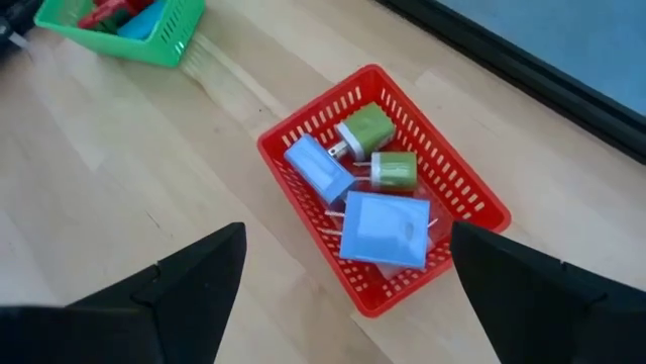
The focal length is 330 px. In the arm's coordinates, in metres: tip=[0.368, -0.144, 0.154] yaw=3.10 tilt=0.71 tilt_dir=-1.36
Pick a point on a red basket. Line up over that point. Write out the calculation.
Red basket: at (389, 182)
Spot straight below the gripper: (373, 262)
Error right in the image ≈ 0.012 m
Error up in the image ≈ 0.062 m
Image right, in the arm's axes = (cos(yaw), sin(yaw)) = (cos(3.10), sin(3.10)) = (-0.999, 0.042)
Image up, in the arm's axes = (-sin(yaw), cos(yaw)) = (-0.042, -0.999)
Move = error right · image right + error up · image up = 0.012 · (-0.999, 0.042) + 0.062 · (-0.042, -0.999) = (-0.015, -0.061) m
Goal = tip + move = (0.368, -0.144) + (-0.015, -0.061) = (0.353, -0.205) m
Distance to move = √((-0.015)² + (-0.061)²) = 0.063 m
Lined up before the move (within 0.02 m)? 0.063 ≥ 0.02, so no
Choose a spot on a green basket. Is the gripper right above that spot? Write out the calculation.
Green basket: at (120, 23)
Spot straight below the gripper: (373, 262)
Error right in the image ≈ -0.278 m
Error up in the image ≈ 0.270 m
Image right, in the arm's axes = (cos(yaw), sin(yaw)) = (cos(3.10), sin(3.10)) = (-0.999, 0.042)
Image up, in the arm's axes = (-sin(yaw), cos(yaw)) = (-0.042, -0.999)
Move = error right · image right + error up · image up = -0.278 · (-0.999, 0.042) + 0.270 · (-0.042, -0.999) = (0.266, -0.281) m
Goal = tip + move = (0.368, -0.144) + (0.266, -0.281) = (0.634, -0.425) m
Distance to move = √(0.266² + (-0.281)²) = 0.387 m
Lined up (within 0.02 m)? 0.387 ≥ 0.02, so no
